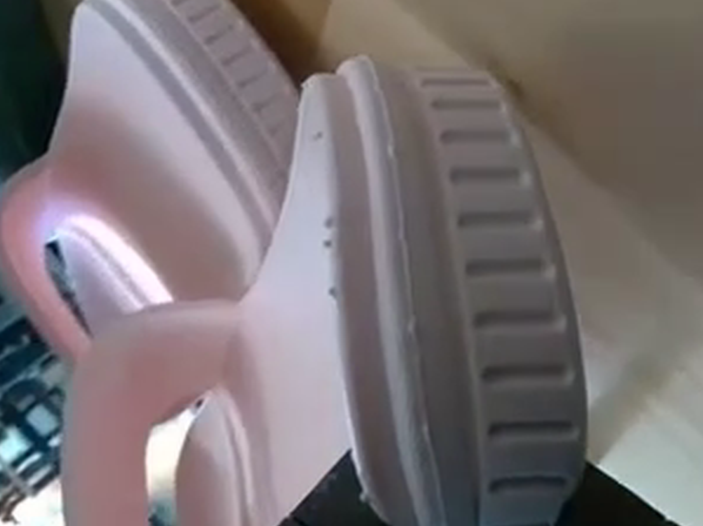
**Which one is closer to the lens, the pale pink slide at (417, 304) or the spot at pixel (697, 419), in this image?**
pale pink slide at (417, 304)

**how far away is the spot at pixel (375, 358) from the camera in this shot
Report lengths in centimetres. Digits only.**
7.7

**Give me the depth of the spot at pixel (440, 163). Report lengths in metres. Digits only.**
0.085

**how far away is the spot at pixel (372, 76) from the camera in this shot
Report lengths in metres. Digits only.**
0.092

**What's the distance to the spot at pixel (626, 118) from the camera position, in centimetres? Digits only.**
11.7

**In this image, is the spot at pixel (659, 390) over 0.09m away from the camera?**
yes

